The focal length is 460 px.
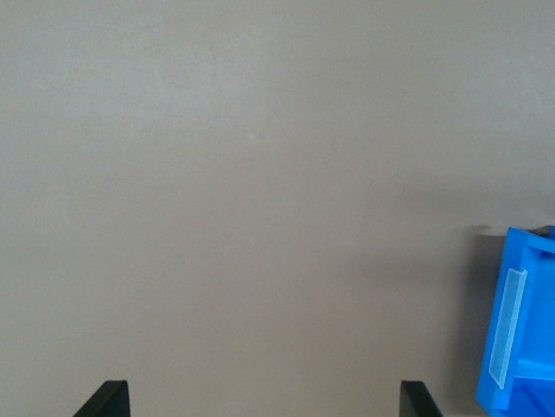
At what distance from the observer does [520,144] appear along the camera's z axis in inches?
22.71

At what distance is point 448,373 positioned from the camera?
2.086 feet

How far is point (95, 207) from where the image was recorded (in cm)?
64.2

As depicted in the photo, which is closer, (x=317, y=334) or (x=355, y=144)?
(x=355, y=144)

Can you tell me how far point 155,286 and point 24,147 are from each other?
258mm

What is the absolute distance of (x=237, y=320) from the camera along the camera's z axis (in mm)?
650

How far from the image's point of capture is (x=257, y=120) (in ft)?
1.975

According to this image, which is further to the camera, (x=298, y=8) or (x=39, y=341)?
(x=39, y=341)

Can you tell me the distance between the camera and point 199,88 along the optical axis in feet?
1.976

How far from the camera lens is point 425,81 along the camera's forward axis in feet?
1.887

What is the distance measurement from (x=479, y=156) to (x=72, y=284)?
23.10 inches

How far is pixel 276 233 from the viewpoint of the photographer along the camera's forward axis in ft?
2.049

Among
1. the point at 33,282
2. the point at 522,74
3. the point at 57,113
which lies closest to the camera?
the point at 522,74

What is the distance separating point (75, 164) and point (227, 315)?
0.960 feet

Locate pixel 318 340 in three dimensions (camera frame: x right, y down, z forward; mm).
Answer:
(59, 188, 645)

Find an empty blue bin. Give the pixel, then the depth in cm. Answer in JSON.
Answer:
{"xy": [502, 340], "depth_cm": 56.4}

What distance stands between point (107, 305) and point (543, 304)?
614 millimetres

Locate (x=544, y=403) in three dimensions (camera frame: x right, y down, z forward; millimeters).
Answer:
(357, 259, 581)
